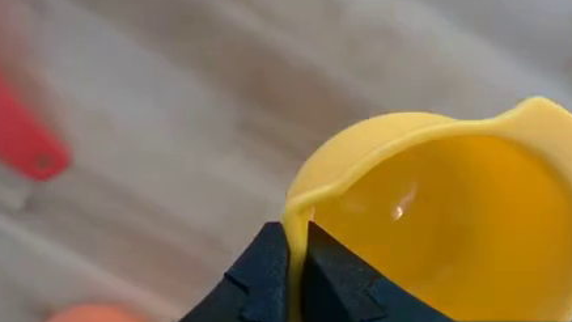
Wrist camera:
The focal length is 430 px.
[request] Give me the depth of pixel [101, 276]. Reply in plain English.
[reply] Seen from the camera, pixel [101, 276] lies at a depth of 25.4 cm.
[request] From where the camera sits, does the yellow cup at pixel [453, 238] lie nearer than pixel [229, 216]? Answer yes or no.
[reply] Yes.
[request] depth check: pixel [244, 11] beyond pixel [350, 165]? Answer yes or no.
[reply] Yes.
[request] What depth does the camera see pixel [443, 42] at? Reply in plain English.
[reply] The picture puts pixel [443, 42] at a depth of 23.8 cm.
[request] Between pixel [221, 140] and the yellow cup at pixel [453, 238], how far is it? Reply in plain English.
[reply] The direct distance between the yellow cup at pixel [453, 238] and pixel [221, 140] works out to 14.0 cm.
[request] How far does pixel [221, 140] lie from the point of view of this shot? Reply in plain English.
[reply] The z-distance from the camera to pixel [221, 140] is 24.1 cm.
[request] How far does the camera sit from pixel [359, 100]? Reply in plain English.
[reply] Along the camera's viewing axis, pixel [359, 100] is 24.1 cm out.
